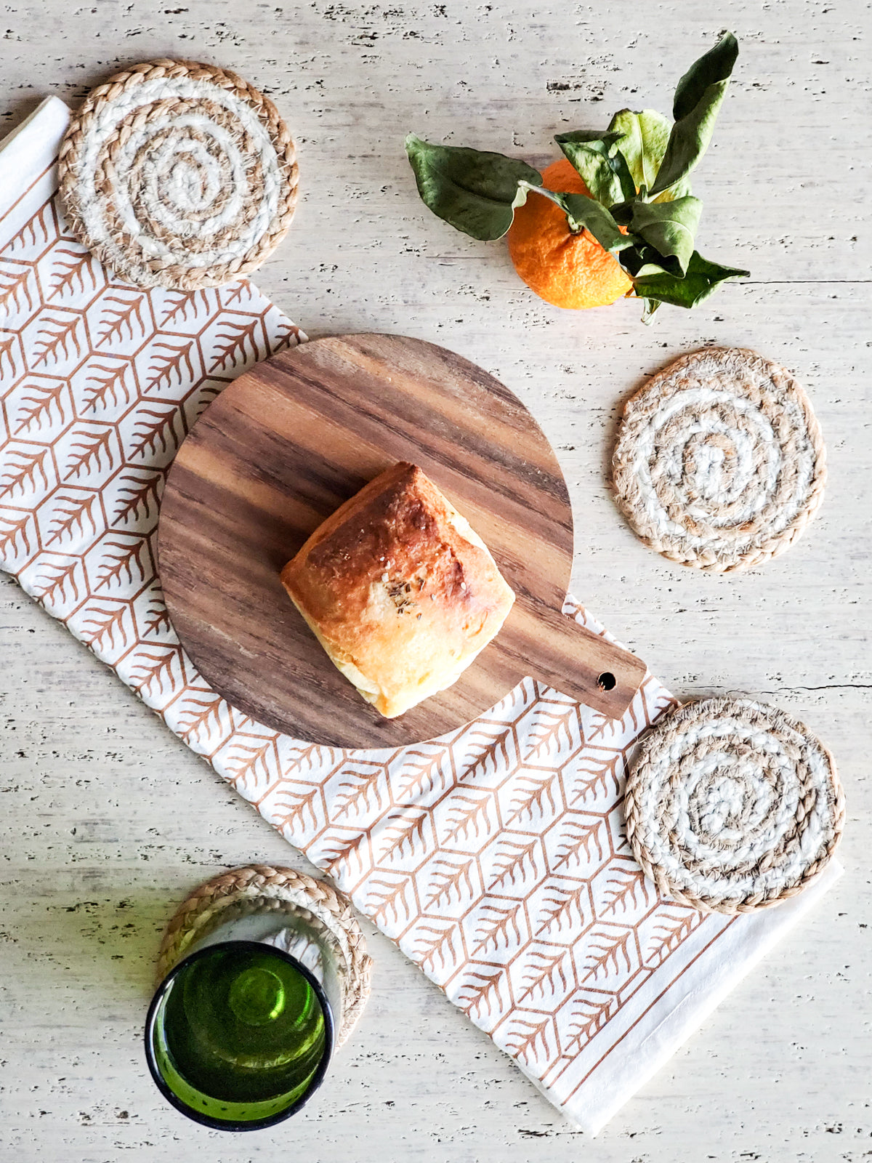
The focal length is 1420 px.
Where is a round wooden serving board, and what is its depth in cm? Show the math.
Pixel: (325, 464)
Endpoints: (172, 468), (643, 666)
Span in pixels = √((643 − 172)² + (666 − 468)²) = 511 px
Real span ≈ 22.4 cm
Distance = focal length × real span ÷ span in pixels = 1420 × 22.4 ÷ 511 = 62.2 cm
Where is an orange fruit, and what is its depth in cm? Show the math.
Pixel: (563, 249)
Endpoints: (533, 193), (591, 306)
Span in pixels = √((591 − 533)² + (306 − 193)²) = 127 px
Real span ≈ 5.4 cm
Distance = focal length × real span ÷ span in pixels = 1420 × 5.4 ÷ 127 = 60.4 cm
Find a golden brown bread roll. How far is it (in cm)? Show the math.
Pixel: (398, 590)
Endpoints: (377, 478), (421, 699)
Span in pixels = √((421 − 377)² + (699 − 478)²) = 225 px
Real span ≈ 9.3 cm
Distance = focal length × real span ÷ span in pixels = 1420 × 9.3 ÷ 225 = 58.7 cm
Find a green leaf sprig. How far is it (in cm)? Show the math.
Pixel: (613, 182)
Endpoints: (420, 193), (687, 184)
Span in pixels = √((687 − 420)² + (193 − 184)²) = 267 px
Real span ≈ 11.0 cm
Distance = focal length × real span ÷ span in pixels = 1420 × 11.0 ÷ 267 = 58.5 cm
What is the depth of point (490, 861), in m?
0.650
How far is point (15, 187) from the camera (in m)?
0.618
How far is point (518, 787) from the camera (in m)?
0.650
